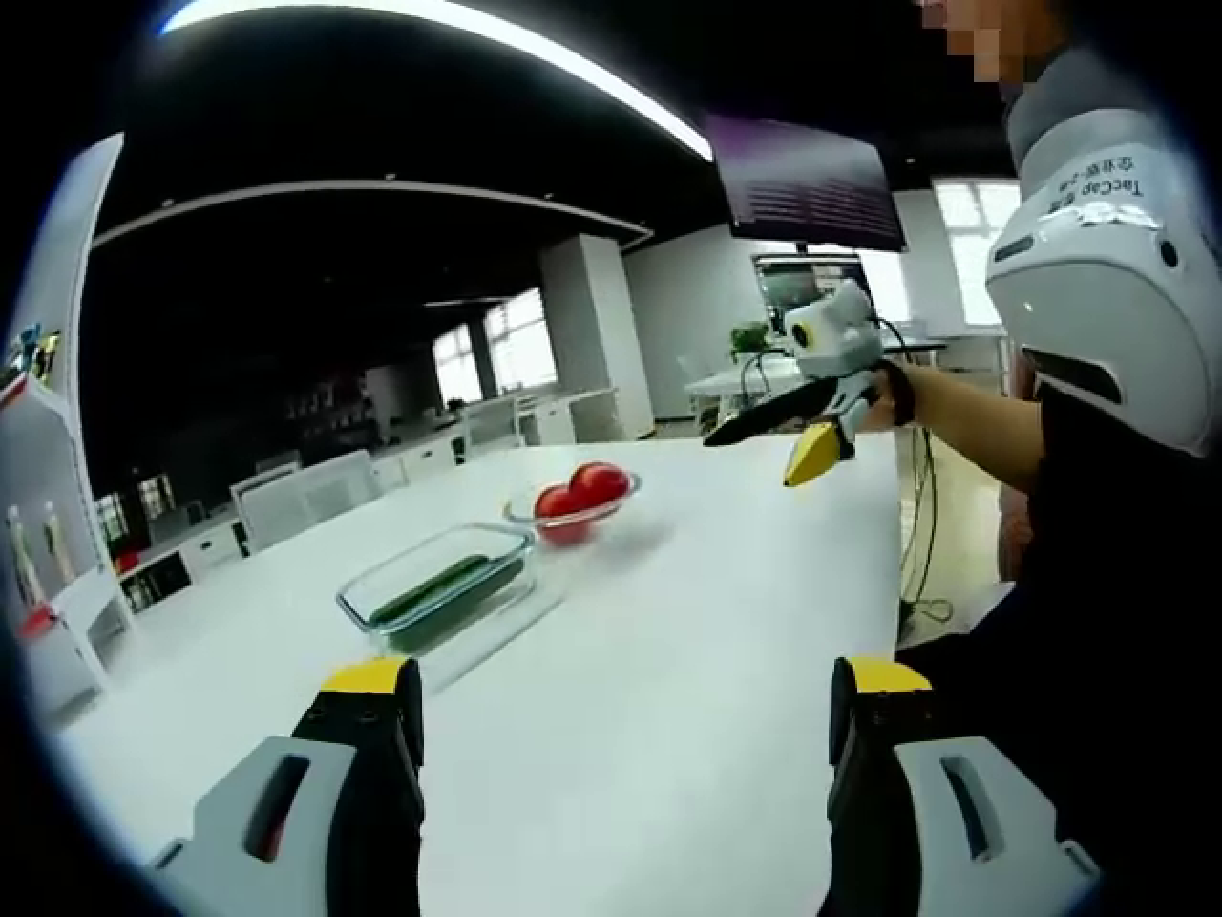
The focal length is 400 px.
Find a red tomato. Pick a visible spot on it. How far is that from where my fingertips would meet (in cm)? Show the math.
Where the fingertips would meet: at (615, 617), depth ≈ 12.4 cm
Red tomato: at (600, 482), depth ≈ 44.6 cm
Ahead = object depth - fingertip depth = 44.6 - 12.4 = 32.2 cm
Right of the fingertips ≈ -2.2 cm
Down from the fingertips ≈ -2.8 cm
Straight-line distance = sqrt(ahead^2 + right^2 + down^2) = sqrt(32.2^2 + (-2.2)^2 + (-2.8)^2) = 32.4 cm
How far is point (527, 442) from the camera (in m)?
3.181
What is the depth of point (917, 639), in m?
0.979
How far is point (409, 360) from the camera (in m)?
3.797
